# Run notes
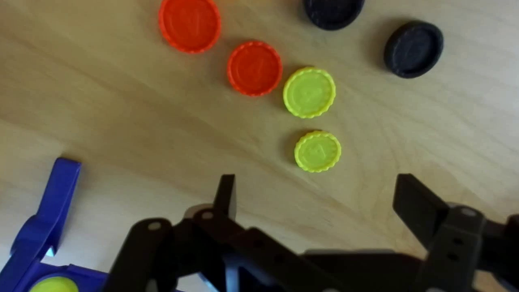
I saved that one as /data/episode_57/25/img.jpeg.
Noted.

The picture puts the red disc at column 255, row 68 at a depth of 172mm.
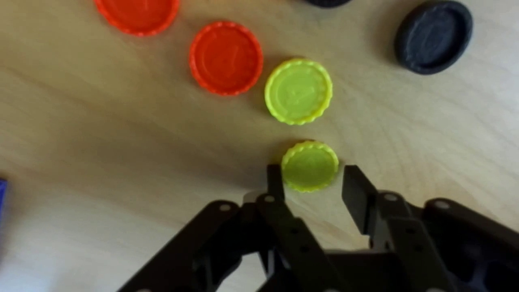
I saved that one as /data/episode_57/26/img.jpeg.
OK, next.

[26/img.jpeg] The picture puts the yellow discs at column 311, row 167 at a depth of 165mm.
